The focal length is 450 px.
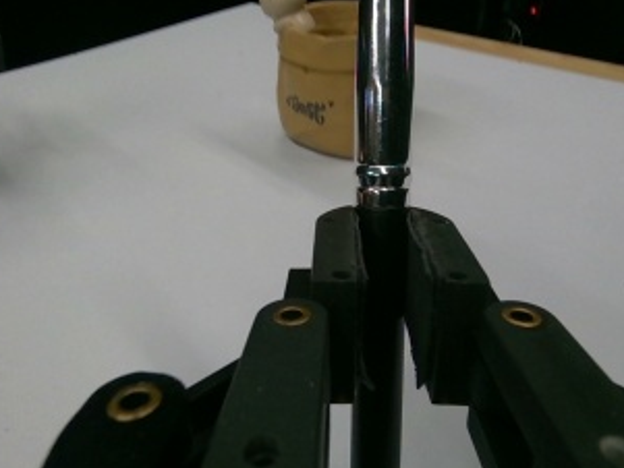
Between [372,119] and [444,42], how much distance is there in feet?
1.605

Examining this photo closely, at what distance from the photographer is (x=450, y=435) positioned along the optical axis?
14.5cm

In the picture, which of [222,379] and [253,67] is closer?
[222,379]

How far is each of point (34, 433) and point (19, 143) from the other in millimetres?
256

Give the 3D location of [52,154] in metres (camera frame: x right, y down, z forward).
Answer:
(-0.183, -0.057, 0.331)

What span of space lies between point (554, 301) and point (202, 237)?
0.172 m

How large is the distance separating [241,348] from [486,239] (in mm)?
126

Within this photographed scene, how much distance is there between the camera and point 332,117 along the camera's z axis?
268 millimetres

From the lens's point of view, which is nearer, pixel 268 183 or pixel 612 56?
pixel 268 183

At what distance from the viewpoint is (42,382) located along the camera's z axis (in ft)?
0.595

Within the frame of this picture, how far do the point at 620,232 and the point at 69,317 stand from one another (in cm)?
26.1

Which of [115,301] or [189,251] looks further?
[189,251]

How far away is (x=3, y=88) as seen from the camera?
43.4 centimetres

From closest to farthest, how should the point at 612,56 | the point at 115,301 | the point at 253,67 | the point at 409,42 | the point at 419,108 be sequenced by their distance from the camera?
the point at 409,42, the point at 115,301, the point at 419,108, the point at 253,67, the point at 612,56

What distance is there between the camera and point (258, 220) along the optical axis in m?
0.247

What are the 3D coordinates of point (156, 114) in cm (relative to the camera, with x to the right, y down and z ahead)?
(-12.4, -9.5, 36.8)

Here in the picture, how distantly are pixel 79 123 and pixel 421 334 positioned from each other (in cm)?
37.0

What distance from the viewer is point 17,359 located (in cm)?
19.2

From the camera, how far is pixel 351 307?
6.9 centimetres

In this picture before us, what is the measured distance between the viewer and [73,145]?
1.107ft

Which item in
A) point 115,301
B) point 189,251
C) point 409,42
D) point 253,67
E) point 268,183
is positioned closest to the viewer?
point 409,42

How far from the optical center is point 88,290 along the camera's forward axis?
0.717 ft

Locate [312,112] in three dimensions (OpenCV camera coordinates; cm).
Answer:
(0.0, -7.4, 27.4)
